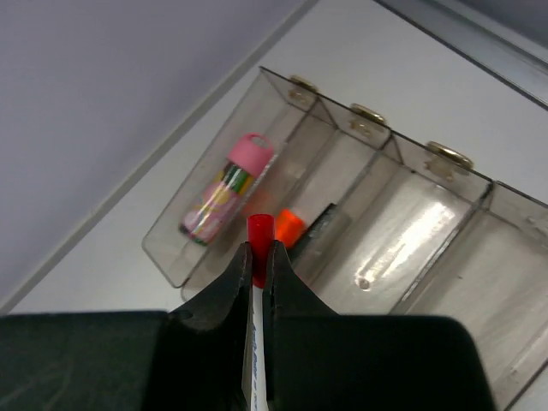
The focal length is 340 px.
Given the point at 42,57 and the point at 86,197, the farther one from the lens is the point at 86,197.
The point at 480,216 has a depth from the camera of 27.0 cm.
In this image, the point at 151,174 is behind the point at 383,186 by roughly 16.8 cm.
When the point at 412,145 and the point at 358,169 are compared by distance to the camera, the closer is the point at 412,145.
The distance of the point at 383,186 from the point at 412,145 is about 6.6 cm.
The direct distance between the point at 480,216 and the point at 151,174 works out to 40.4 cm.
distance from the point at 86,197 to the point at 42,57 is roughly 21.5 cm
